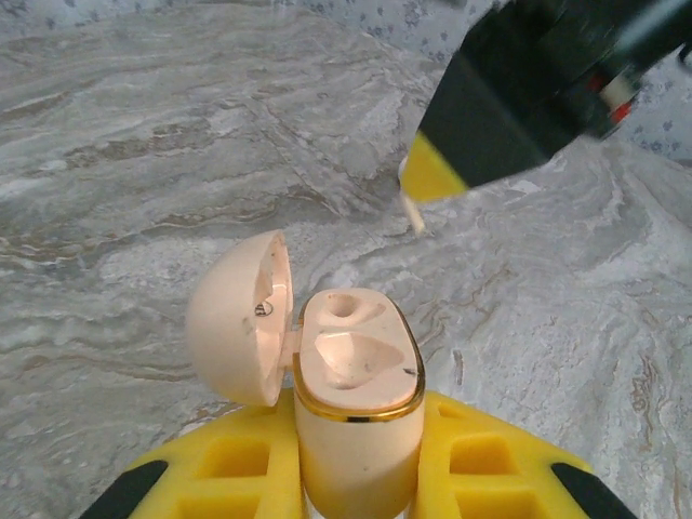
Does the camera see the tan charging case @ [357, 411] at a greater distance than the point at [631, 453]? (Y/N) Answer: N
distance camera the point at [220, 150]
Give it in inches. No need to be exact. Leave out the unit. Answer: 14
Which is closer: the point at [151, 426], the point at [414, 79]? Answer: point at [151, 426]
